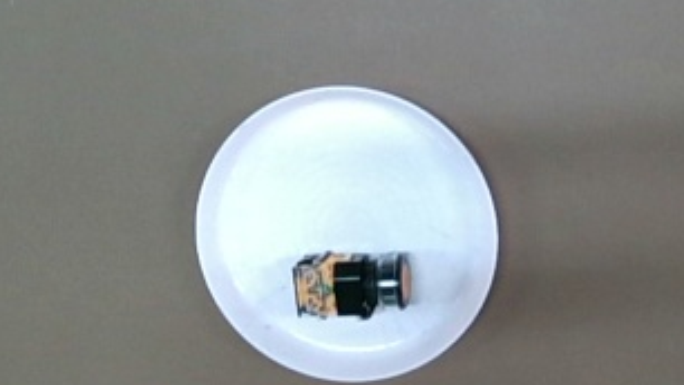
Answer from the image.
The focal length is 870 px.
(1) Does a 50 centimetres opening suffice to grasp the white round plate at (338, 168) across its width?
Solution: Yes
